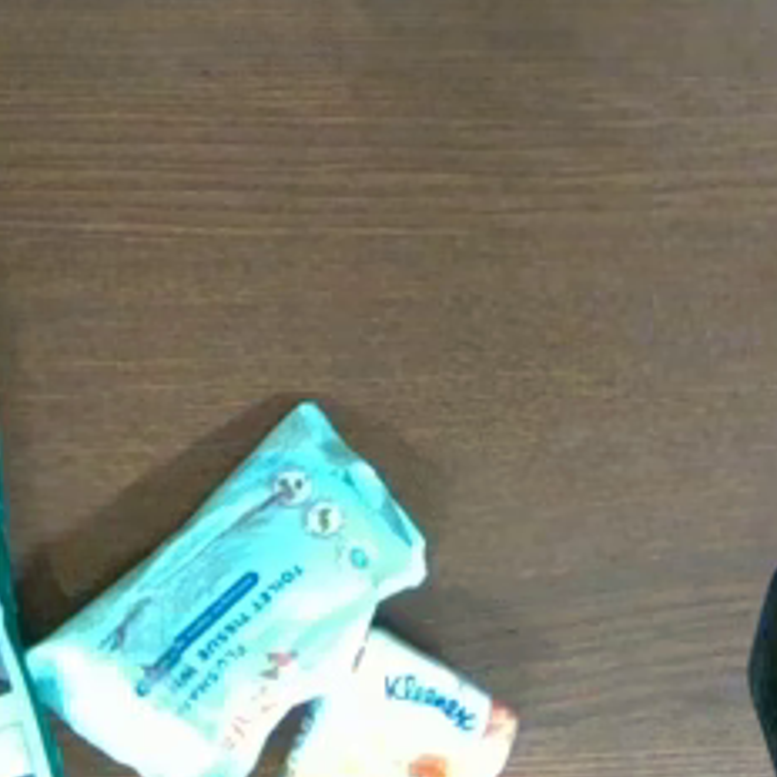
- Which direction, right or left, would the wipes pack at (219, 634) need to go to end up on the other side of the orange packet at (406, 738) as seen by the camera?
- Right
- If the wipes pack and the orange packet at (406, 738) were accidentally swapped, on which side of the wipes pack would the orange packet at (406, 738) then be, left or right?
- Left
